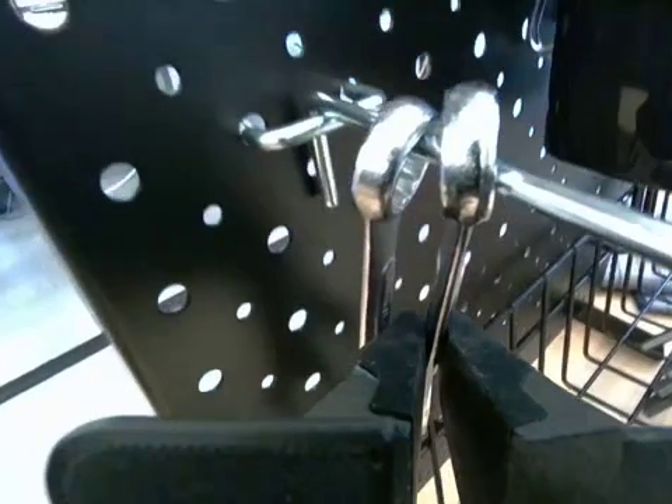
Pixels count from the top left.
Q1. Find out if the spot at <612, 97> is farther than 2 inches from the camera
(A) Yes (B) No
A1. (A)

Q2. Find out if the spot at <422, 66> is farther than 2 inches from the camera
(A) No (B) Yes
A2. (B)

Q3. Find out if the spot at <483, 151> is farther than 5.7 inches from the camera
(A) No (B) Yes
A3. (A)

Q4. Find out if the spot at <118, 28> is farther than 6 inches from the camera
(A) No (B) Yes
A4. (A)

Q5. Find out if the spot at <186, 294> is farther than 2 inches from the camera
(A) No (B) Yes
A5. (B)

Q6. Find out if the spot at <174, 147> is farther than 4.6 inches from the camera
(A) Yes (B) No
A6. (B)

